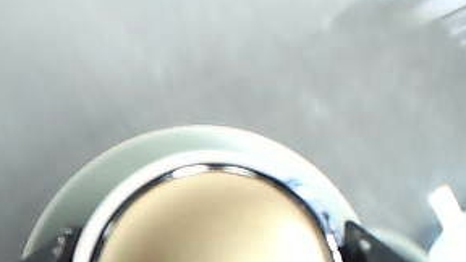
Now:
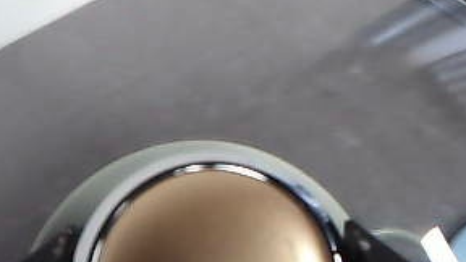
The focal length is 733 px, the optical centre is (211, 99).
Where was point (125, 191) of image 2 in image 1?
moved
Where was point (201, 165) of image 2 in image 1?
moved
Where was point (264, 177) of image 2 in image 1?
moved
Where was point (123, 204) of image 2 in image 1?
moved
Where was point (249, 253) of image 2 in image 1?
moved
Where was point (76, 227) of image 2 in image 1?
on the gripper
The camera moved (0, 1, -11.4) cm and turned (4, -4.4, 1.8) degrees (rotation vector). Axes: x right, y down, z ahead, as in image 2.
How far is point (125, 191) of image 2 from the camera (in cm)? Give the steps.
Match in image 1: it moved, so can't triangulate
Depth by eye: about 11.1 cm
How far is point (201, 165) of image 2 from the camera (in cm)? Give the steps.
Match in image 1: it moved, so can't triangulate
Depth by eye: about 11.2 cm
